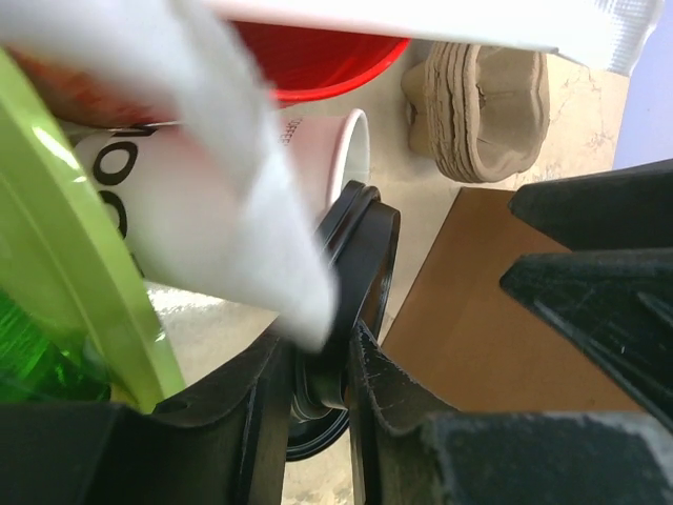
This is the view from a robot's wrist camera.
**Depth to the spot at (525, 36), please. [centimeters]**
The spot at (525, 36) sits about 10.1 cm away.

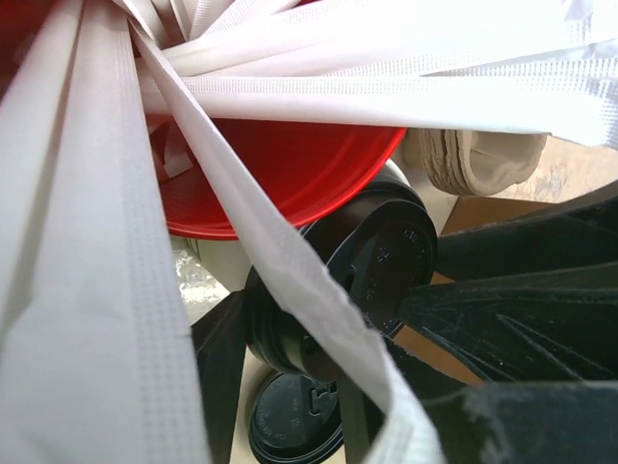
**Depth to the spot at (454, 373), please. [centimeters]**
The spot at (454, 373) sits about 28.6 cm away.

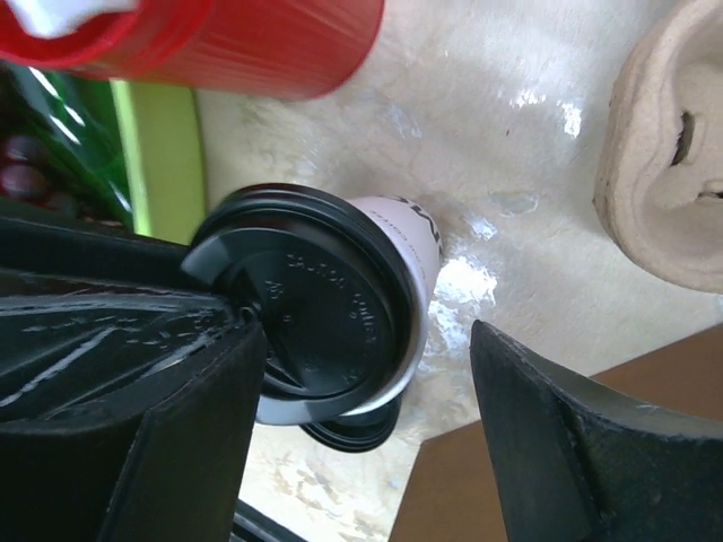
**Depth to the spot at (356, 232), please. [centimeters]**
The spot at (356, 232) sits about 13.6 cm away.

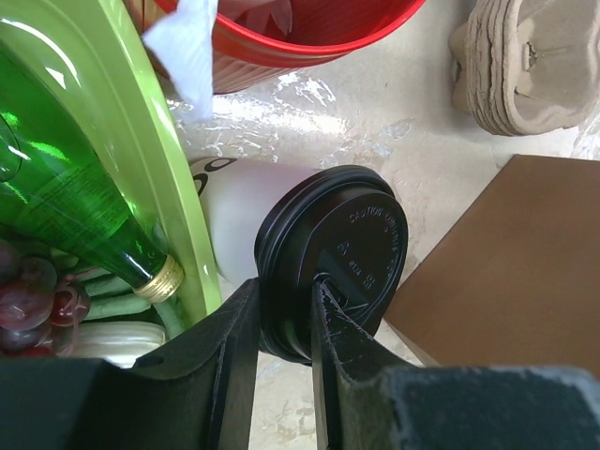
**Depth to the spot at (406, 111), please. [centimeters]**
The spot at (406, 111) sits about 29.8 cm away.

